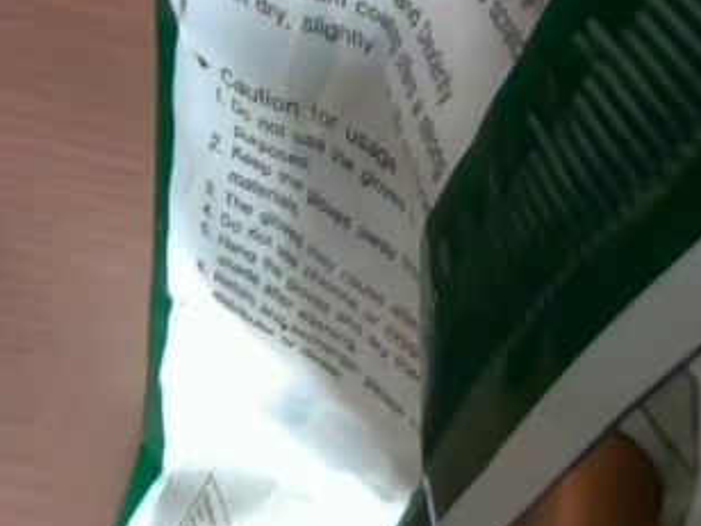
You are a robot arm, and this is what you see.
depth reading for the spot at (51, 7) - 7.1 in
Euclidean the spot at (601, 520)–the spot at (51, 288) - 6.4 in
distance the spot at (51, 7) to the spot at (7, 447) - 4.3 in
the spot at (601, 520) observed depth - 2.6 in
measured depth of the spot at (53, 463) - 8.2 in
